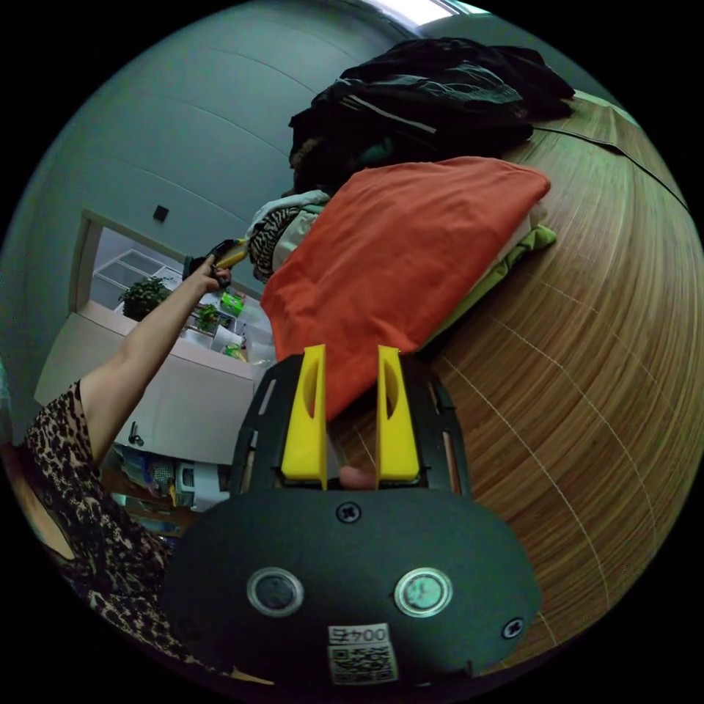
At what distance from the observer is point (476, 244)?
193mm

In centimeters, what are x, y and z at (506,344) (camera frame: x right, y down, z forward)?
(19.6, -1.8, 21.7)

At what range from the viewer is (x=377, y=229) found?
11.75 inches

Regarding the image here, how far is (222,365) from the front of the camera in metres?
2.373

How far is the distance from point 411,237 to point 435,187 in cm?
11.6

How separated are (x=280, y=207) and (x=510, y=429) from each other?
2.767ft

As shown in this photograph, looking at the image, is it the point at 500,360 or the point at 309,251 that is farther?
the point at 309,251

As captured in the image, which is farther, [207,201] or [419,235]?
[207,201]

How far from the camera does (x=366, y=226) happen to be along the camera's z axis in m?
0.321

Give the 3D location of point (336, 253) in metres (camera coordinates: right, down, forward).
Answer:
(-0.030, -0.205, 0.370)

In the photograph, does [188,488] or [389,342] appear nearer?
[389,342]

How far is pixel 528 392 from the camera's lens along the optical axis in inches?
7.04

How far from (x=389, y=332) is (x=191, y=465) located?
2918 mm

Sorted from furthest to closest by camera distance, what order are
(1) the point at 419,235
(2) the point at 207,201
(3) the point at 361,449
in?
(2) the point at 207,201
(3) the point at 361,449
(1) the point at 419,235

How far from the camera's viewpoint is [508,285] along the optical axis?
23.5 centimetres

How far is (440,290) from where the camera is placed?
0.738 feet

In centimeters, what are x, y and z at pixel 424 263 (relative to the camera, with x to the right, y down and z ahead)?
(9.2, -12.1, 23.7)

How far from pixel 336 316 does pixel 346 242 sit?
0.155m

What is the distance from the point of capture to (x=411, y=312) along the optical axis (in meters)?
0.249

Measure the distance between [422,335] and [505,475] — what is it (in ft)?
0.643

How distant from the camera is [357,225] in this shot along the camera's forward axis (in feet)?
1.117

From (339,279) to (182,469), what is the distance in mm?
2864

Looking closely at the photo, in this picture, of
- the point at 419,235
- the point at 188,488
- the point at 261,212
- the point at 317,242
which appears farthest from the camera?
the point at 188,488
